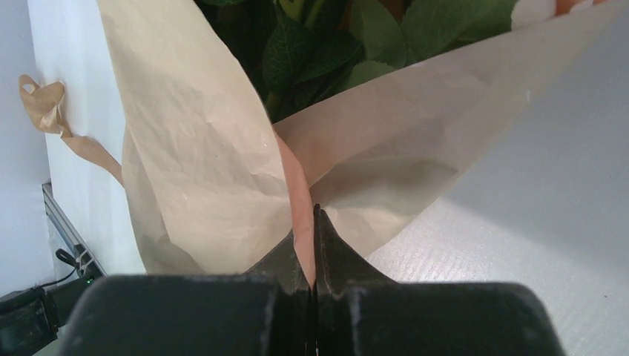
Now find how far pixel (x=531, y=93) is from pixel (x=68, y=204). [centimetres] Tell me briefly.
Measured point to point, pixel (x=68, y=204) and pixel (x=531, y=93) are 71.9 centimetres apart.

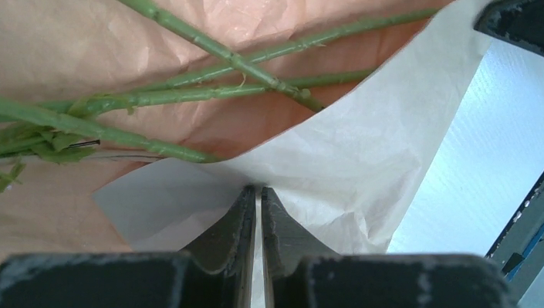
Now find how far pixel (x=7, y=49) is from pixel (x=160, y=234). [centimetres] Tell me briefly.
Measured point to point, pixel (x=160, y=234) and pixel (x=7, y=49) are 8.3 centimetres apart.

